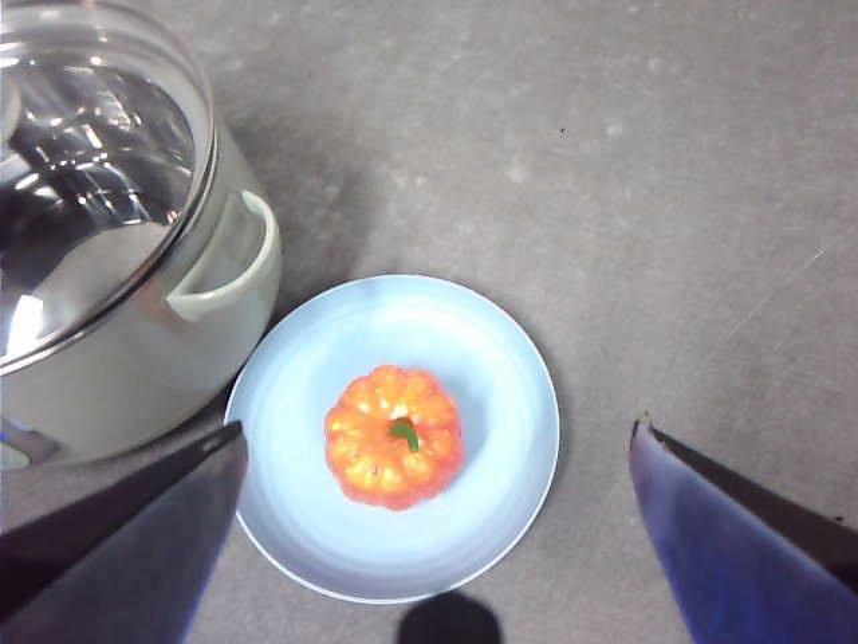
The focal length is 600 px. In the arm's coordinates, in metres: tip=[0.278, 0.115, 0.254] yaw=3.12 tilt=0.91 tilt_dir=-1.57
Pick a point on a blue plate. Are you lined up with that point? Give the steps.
Blue plate: at (353, 550)
Where the gripper would land if lowered vertically: (443, 582)
Error right in the image ≈ -0.052 m
Error up in the image ≈ 0.018 m
Image right, in the arm's axes = (cos(yaw), sin(yaw)) = (cos(3.12), sin(3.12)) = (-1.000, 0.022)
Image up, in the arm's axes = (-sin(yaw), cos(yaw)) = (-0.022, -1.000)
Move = error right · image right + error up · image up = -0.052 · (-1.000, 0.022) + 0.018 · (-0.022, -1.000) = (0.052, -0.019) m
New position = tip + move = (0.278, 0.115) + (0.052, -0.019) = (0.330, 0.096) m
Length of the move = √(0.052² + (-0.019)²) = 0.055 m
Lined up (within 0.02 m)? 0.055 ≥ 0.02, so no
